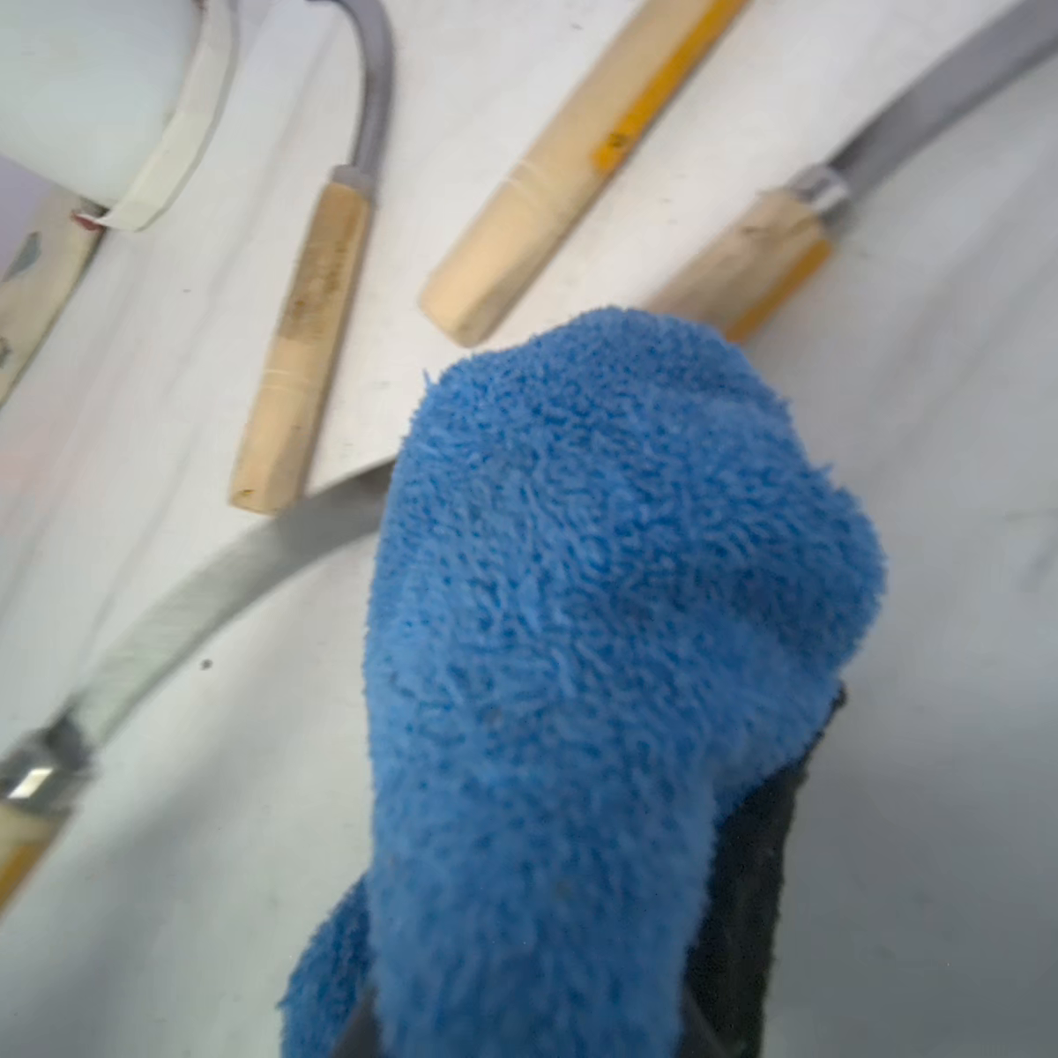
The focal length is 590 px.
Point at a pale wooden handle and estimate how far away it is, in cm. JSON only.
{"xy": [508, 244], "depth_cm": 17.8}
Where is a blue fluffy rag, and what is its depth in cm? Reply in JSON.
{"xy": [626, 592], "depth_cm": 6.4}
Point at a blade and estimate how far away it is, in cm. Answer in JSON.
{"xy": [902, 122], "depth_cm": 13.6}
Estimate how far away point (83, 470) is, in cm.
36.9
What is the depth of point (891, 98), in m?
0.142
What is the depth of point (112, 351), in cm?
38.0
